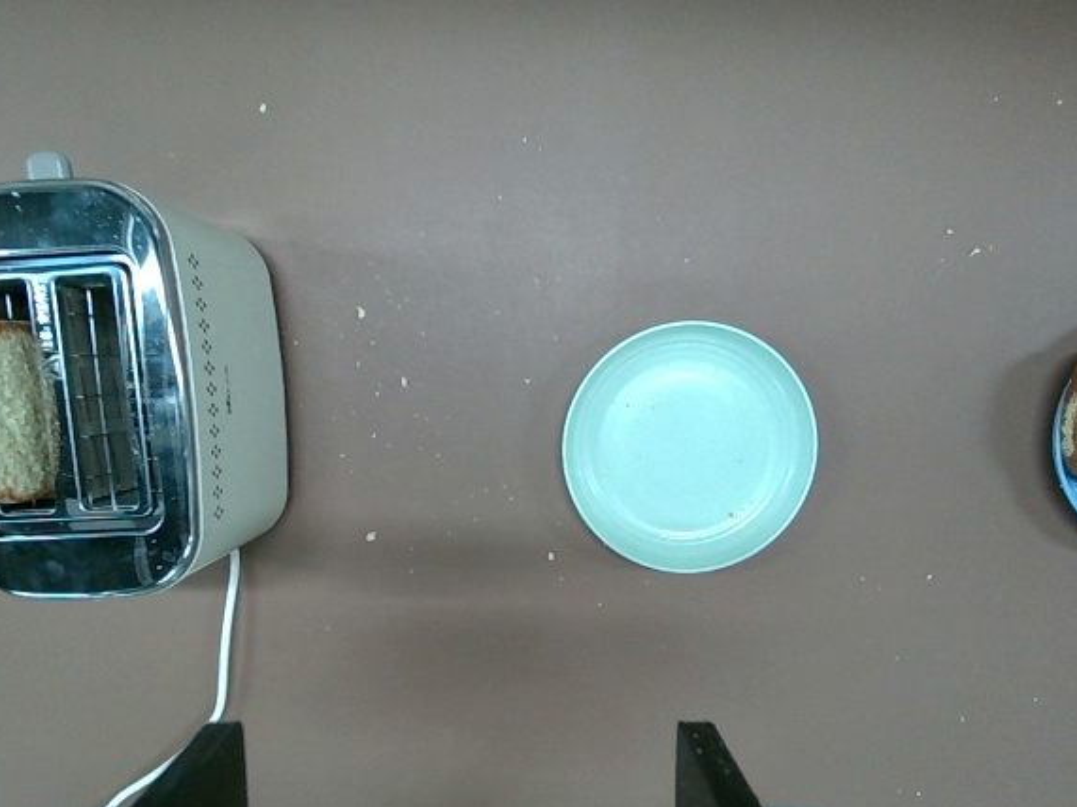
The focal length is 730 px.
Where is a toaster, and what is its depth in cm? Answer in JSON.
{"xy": [146, 302], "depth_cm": 41.7}
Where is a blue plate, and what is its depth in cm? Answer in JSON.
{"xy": [689, 438], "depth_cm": 58.5}
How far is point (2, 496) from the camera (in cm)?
41.8
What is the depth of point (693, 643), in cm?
61.4
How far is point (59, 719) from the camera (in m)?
0.65
